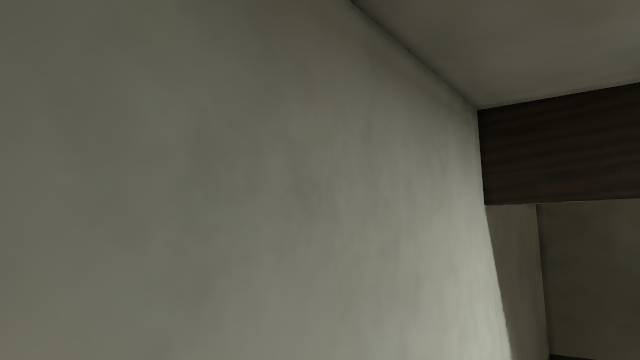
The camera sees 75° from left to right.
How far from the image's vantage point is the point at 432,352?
3.285ft

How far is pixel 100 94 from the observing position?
36.8cm

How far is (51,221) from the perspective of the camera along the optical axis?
32.6 centimetres

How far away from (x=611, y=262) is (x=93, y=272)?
3.245 metres

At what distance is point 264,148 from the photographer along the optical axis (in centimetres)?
54.8

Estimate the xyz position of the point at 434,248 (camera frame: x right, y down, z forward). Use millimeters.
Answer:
(298, 178, 1080)

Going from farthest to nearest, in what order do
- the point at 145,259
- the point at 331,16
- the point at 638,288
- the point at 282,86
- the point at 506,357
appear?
the point at 638,288
the point at 506,357
the point at 331,16
the point at 282,86
the point at 145,259

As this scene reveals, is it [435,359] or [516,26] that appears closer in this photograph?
[516,26]

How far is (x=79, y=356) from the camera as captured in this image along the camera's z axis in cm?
33.5

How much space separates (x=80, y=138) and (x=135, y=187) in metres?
0.064

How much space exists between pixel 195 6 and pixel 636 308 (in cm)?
325.8

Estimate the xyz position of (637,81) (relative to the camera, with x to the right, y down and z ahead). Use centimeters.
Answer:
(104.0, -32.3, 135.9)

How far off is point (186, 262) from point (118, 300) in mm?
78

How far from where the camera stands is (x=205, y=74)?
18.63 inches

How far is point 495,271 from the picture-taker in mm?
1677

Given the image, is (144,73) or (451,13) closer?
(144,73)

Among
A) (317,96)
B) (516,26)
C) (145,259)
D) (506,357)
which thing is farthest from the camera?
(506,357)

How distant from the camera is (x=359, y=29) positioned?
2.690 feet

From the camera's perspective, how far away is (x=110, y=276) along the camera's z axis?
0.361 metres

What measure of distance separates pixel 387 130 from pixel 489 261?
970 millimetres

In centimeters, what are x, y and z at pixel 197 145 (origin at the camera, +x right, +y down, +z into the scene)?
(-13.4, -3.8, 45.5)

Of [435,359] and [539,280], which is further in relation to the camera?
[539,280]

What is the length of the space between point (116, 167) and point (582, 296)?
3.254 meters
